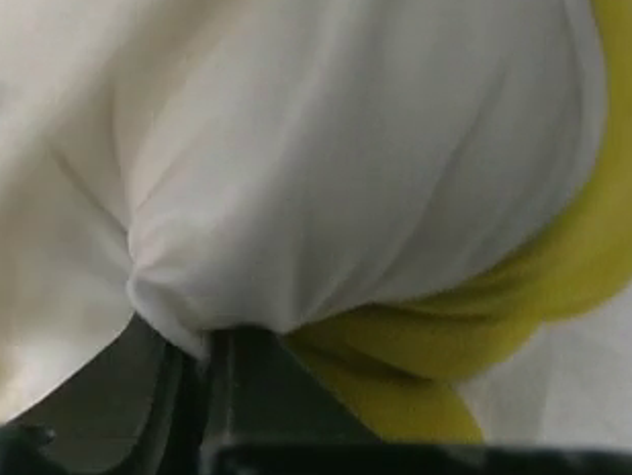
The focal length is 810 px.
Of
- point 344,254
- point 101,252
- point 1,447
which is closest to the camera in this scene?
point 1,447

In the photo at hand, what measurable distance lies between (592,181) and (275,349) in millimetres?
98

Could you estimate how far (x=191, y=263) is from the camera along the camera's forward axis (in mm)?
122

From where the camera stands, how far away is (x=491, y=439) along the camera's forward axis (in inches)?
8.02

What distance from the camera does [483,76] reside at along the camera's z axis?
0.166 metres

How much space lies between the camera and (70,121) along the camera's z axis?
8.04 inches

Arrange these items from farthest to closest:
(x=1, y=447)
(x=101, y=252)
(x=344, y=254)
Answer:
(x=101, y=252) → (x=344, y=254) → (x=1, y=447)

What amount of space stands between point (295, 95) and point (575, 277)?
74mm

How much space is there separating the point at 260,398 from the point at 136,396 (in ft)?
0.044

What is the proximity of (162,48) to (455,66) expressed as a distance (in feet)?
0.238

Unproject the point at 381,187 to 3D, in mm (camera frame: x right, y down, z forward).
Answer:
(12, -10, 157)

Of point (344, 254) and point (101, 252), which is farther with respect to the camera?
point (101, 252)

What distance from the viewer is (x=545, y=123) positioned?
0.168 metres

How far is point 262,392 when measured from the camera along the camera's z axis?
8.8cm

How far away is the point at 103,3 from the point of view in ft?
0.654

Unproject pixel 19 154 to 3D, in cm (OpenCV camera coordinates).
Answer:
(-8.0, -2.2, 21.0)

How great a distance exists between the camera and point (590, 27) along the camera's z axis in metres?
0.170

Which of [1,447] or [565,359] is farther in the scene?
[565,359]

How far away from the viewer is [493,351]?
0.195 meters

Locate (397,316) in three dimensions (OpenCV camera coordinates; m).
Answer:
(0.018, 0.017, 0.181)

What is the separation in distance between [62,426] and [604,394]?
15.0 centimetres

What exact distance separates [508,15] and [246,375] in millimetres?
109
